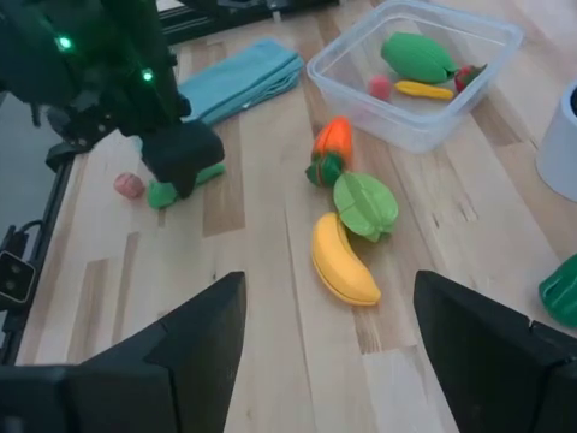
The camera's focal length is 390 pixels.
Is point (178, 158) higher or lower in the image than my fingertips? Point (178, 158) is higher in the image.
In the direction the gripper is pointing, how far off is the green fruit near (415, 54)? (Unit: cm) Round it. Something like 38 centimetres.
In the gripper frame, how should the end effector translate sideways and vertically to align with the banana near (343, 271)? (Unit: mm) To line the gripper up with the banana near (343, 271) in its own frame, it should move 28 millimetres to the right and 97 millimetres down.
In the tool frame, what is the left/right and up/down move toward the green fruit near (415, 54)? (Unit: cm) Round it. It's 12 centimetres to the right and 7 centimetres up in the gripper's frame.
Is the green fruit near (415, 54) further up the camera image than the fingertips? Yes.
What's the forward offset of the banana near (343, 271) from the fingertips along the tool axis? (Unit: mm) About 189 millimetres along the axis.
